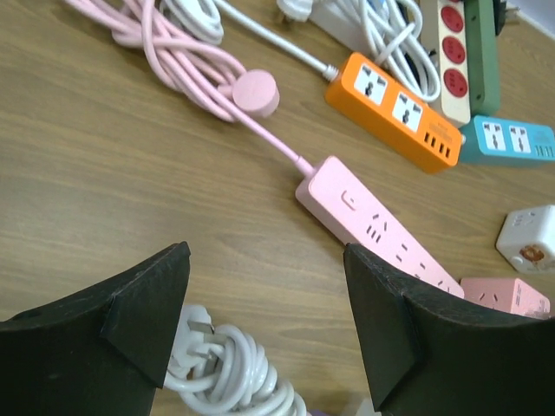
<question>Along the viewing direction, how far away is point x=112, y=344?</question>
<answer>~0.081 m</answer>
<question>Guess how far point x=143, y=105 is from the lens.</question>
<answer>~0.273 m</answer>
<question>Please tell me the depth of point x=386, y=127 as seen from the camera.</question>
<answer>~0.348 m</answer>
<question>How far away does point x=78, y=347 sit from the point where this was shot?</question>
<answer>~0.068 m</answer>
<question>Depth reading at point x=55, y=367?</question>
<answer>~0.061 m</answer>
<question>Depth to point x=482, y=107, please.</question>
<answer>~0.388 m</answer>
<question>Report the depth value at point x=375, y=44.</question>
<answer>~0.339 m</answer>
